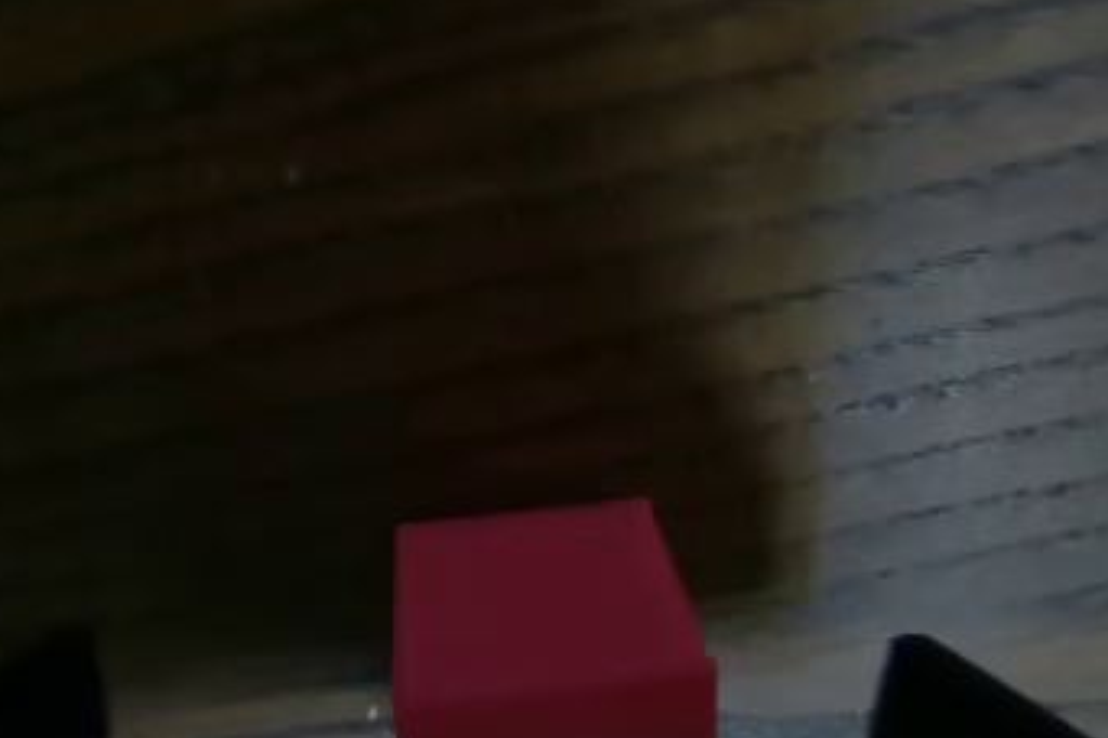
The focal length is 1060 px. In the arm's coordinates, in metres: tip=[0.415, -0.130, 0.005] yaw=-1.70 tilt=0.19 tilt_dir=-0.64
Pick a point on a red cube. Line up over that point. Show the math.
Red cube: at (550, 681)
Where the gripper would land: (479, 696)
Offset right in the image ≈ 0.005 m
Offset up in the image ≈ 0.012 m
Image right, in the arm's axes = (cos(yaw), sin(yaw)) = (cos(-1.70), sin(-1.70)) = (-0.129, -0.992)
Image up, in the arm's axes = (-sin(yaw), cos(yaw)) = (0.992, -0.129)
Move = offset right × image right + offset up × image up = 0.005 × (-0.129, -0.992) + 0.012 × (0.992, -0.129) = (0.011, -0.007) m
Goal = tip + move = (0.415, -0.130) + (0.011, -0.007) = (0.426, -0.137) m
Distance to move = √(0.011² + (-0.007)²) = 0.013 m
Lined up to begin with (within 0.02 m)? 0.013 < 0.02, so yes
